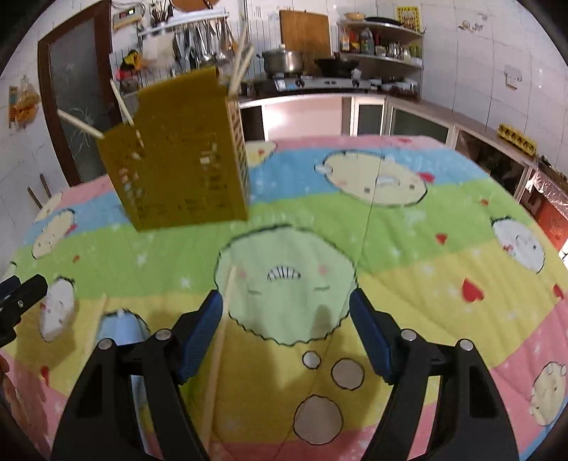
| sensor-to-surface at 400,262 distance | 6.7 inches |
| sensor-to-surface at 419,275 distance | 6.1 inches |
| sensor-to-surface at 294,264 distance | 7.1 inches |
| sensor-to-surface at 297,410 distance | 3.9 inches |
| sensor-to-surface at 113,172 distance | 7.0 inches |
